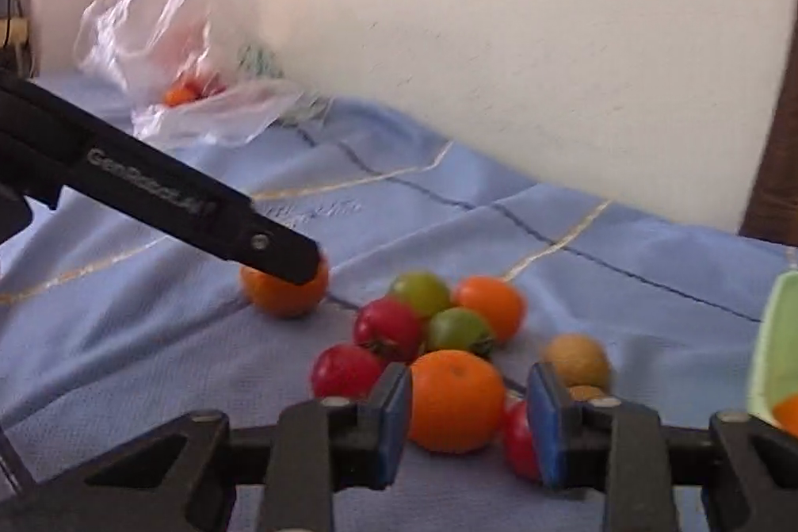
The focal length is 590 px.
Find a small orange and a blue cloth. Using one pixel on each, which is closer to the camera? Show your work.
Small orange: at (486, 295), depth ~ 25.5 cm
Blue cloth: at (112, 327), depth ~ 21.6 cm
Comparison: 21.6 < 25.5
Closer to the camera: blue cloth
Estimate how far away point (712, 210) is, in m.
0.436
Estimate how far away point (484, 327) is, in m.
0.231
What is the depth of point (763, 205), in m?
0.403
